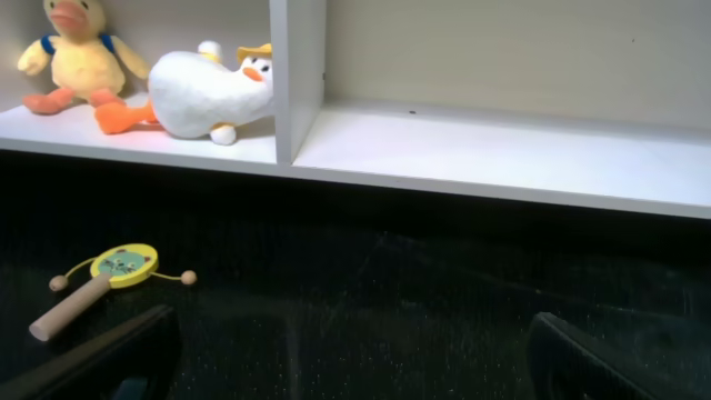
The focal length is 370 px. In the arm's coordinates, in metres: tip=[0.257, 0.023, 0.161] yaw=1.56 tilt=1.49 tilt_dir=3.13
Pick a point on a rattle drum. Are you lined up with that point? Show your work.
Rattle drum: pixel (106, 278)
Going straight down, the gripper lands: below the picture
Gap right in the picture ≈ -0.199 m
Gap up in the picture ≈ 0.141 m
Picture right, in the arm's axes = (cos(yaw), sin(yaw)) = (cos(1.56), sin(1.56)) = (0.011, 1.000)
Picture up, in the arm's axes = (-sin(yaw), cos(yaw)) = (-1.000, 0.011)
Move = gap right × picture right + gap up × picture up = -0.199 × (0.011, 1.000) + 0.141 × (-1.000, 0.011) = (-0.143, -0.197) m
Goal = tip + move = (0.257, 0.023) + (-0.143, -0.197) = (0.114, -0.174) m
Length of the move = √((-0.143)² + (-0.197)²) = 0.243 m
Lined up (within 0.02 m)? 0.243 ≥ 0.02, so no
